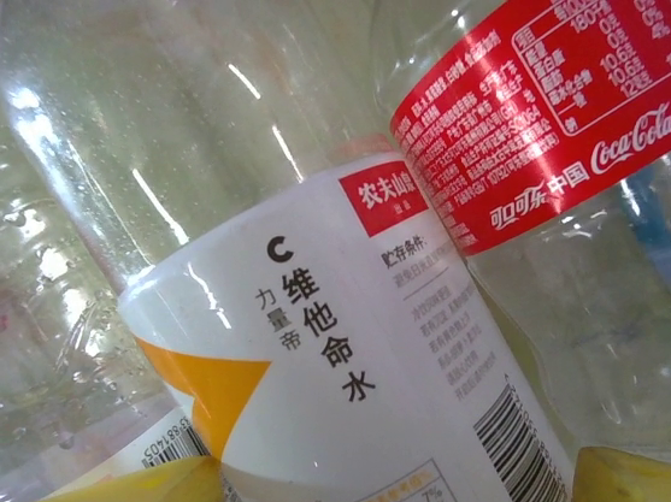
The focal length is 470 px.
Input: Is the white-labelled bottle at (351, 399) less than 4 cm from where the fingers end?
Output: Yes.
